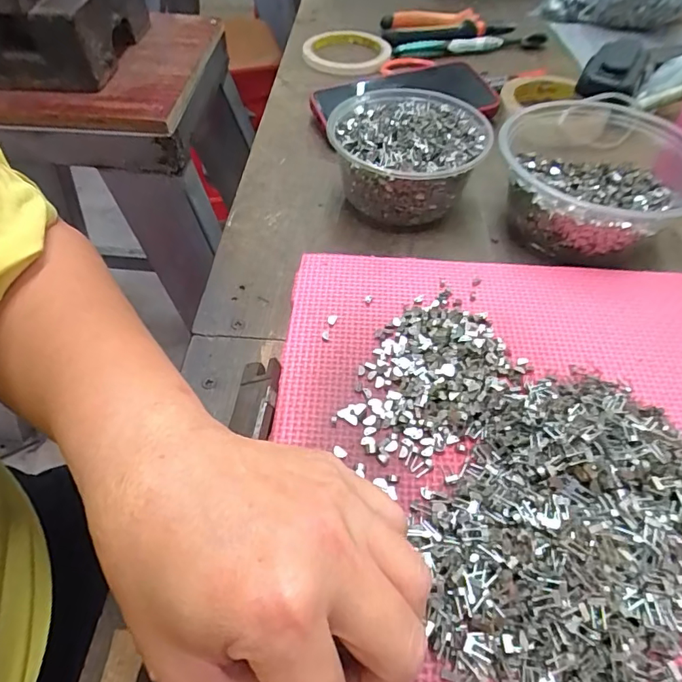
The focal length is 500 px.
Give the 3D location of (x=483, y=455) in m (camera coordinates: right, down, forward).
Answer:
(0.069, 0.055, 0.239)

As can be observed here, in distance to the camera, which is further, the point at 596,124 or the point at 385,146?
the point at 596,124

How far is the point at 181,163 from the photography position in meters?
0.583

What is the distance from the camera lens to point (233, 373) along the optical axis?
0.948ft

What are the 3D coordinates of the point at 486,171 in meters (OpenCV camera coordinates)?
(0.119, -0.139, 0.406)

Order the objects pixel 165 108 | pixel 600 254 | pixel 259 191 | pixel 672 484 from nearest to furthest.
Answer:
pixel 672 484, pixel 600 254, pixel 259 191, pixel 165 108

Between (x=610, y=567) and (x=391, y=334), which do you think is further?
(x=391, y=334)

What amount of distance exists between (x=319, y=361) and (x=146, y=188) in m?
0.445

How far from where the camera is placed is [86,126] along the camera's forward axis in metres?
0.550

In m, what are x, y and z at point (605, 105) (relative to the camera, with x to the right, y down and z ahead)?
(0.234, -0.209, 0.440)

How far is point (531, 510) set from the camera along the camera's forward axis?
0.207 meters

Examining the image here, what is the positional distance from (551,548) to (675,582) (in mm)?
49

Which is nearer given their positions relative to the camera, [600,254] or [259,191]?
[600,254]

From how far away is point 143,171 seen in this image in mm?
587

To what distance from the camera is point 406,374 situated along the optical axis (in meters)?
0.268

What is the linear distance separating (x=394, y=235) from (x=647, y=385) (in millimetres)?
189

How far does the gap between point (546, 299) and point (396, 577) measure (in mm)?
212

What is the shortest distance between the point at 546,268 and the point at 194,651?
292 millimetres

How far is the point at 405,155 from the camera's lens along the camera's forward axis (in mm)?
327

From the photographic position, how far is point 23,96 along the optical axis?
0.551m

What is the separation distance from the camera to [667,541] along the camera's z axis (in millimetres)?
199

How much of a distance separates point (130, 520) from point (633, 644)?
0.186m

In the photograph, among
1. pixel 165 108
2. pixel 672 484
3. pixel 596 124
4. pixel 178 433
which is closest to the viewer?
pixel 178 433
